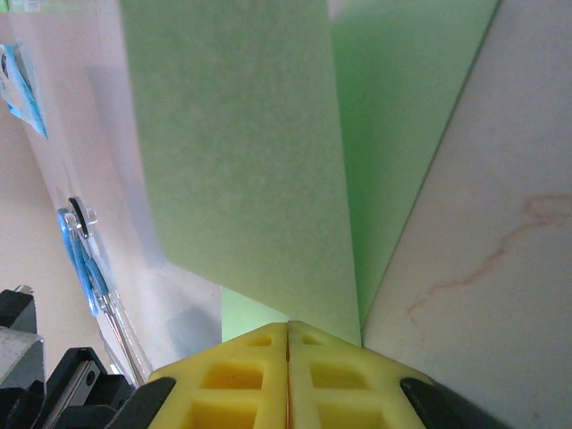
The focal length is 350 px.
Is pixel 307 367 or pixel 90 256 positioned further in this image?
pixel 90 256

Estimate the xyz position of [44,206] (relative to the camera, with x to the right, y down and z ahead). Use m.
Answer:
(-0.419, -0.015, 0.606)

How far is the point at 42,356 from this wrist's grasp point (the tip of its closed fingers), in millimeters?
77

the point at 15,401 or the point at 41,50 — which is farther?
the point at 41,50

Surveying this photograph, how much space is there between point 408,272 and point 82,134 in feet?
0.802

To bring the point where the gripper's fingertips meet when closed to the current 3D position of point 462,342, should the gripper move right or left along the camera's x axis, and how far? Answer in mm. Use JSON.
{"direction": "right", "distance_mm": 27}

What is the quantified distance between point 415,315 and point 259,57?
2.22 inches

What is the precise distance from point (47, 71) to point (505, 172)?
12.40 inches

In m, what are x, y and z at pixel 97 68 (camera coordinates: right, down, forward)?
(-0.086, -0.067, 0.161)

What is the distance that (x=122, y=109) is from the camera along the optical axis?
151mm

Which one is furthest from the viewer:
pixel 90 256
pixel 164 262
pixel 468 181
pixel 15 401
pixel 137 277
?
pixel 90 256

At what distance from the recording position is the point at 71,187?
353mm

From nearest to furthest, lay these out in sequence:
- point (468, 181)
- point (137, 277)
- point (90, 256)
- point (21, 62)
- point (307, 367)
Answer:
point (468, 181) → point (307, 367) → point (137, 277) → point (21, 62) → point (90, 256)

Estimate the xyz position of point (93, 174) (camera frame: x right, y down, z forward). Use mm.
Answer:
(-135, -28, 248)

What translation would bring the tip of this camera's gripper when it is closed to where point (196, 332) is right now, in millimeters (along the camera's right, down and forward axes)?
(-44, 23, 74)

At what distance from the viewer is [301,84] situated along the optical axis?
64 mm

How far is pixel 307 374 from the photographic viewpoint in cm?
6.5

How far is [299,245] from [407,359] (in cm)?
3.1

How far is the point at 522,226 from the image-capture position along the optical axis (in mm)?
43

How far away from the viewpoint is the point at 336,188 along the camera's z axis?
2.63 inches

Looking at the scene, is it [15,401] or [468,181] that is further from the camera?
[15,401]

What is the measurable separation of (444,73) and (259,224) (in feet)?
0.180

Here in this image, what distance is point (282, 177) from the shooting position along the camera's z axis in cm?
7.6

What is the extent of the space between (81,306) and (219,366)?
2.310 feet

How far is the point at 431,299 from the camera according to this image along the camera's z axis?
57 millimetres

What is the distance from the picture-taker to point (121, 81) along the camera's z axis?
0.459 feet

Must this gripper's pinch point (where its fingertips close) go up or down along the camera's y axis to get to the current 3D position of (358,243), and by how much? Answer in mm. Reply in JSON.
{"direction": "up", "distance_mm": 28}
